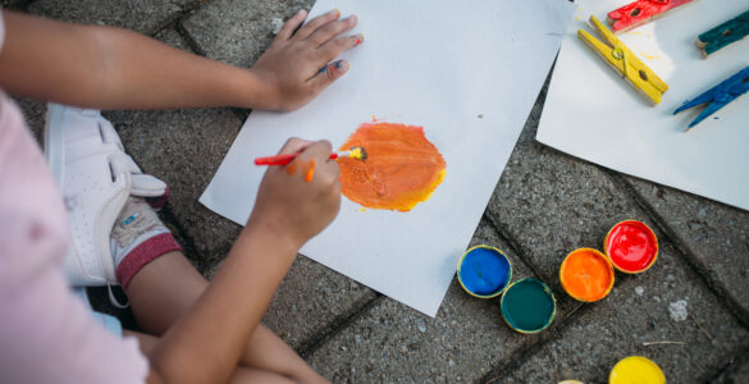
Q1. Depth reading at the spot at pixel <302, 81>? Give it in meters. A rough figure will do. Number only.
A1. 0.53

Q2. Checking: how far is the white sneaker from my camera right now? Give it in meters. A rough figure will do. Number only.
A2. 0.50

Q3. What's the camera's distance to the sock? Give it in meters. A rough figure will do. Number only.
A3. 0.50

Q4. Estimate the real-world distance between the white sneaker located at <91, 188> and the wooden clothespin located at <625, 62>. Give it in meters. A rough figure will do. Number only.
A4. 0.42

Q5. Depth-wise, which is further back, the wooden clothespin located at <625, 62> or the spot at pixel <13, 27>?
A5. wooden clothespin located at <625, 62>

